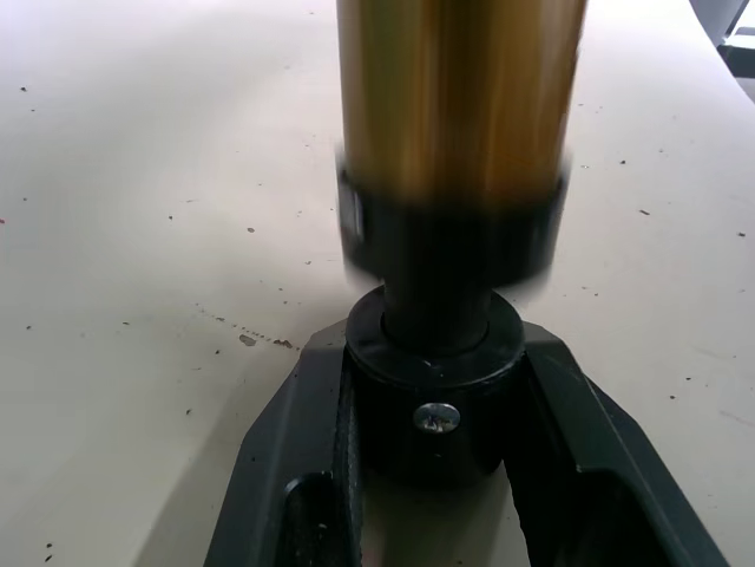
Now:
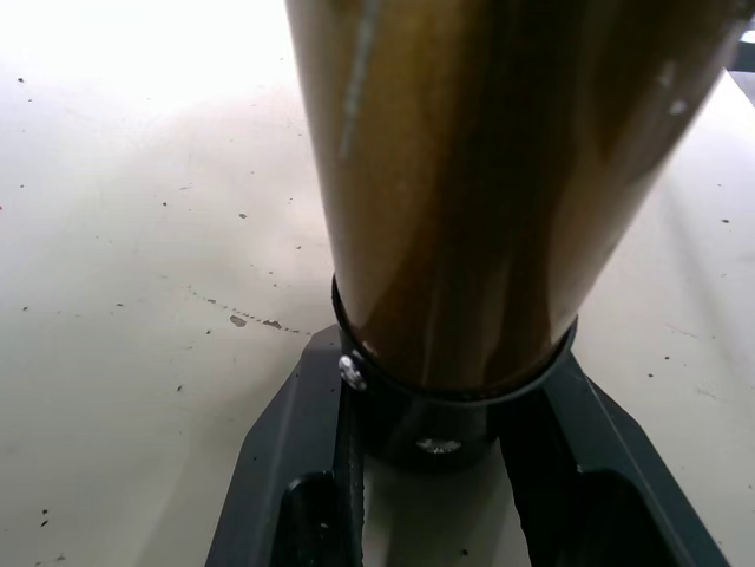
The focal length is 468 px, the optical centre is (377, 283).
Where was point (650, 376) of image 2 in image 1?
[672, 398]
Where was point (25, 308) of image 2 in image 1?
[28, 327]
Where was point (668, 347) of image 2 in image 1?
[689, 368]
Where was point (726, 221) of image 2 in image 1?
[742, 235]
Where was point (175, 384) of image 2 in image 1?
[182, 408]
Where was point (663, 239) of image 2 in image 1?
[679, 253]
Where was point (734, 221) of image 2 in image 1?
[749, 235]
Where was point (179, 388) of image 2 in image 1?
[188, 411]
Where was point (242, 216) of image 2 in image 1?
[250, 230]
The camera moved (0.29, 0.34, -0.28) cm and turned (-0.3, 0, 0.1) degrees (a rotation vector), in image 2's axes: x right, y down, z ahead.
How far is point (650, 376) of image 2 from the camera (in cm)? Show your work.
In image 1: (672, 398)
Lens distortion: small
With the camera's turn undone = (672, 398) rotated by (0.3, 0, -0.1) degrees = (672, 395)
Disparity in x = 672 - 650 = 22 px
Pixels from centre = 672 - 377 = 295 px
Depth = (focal length * move right - pixels from centre * move ahead) / disparity = (468 * 0.29 - 295 * (-0.28)) / 22 = (135.72 - (-82.6)) / 22 = 218.32 / 22 = 9.9 cm
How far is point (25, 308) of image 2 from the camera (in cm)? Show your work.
In image 1: (28, 327)
Lens distortion: small
With the camera's turn undone = (28, 327) rotated by (0.3, 0, -0.1) degrees = (28, 325)
Disparity in y = 325 - 308 = 17 px
Pixels from centre = 325 - 283 = 42 px
Depth = (focal length * move down - pixels from centre * move ahead) / disparity = (468 * 0.34 - 42 * (-0.28)) / 17 = (159.12 - (-11.76)) / 17 = 170.88 / 17 = 10.1 cm
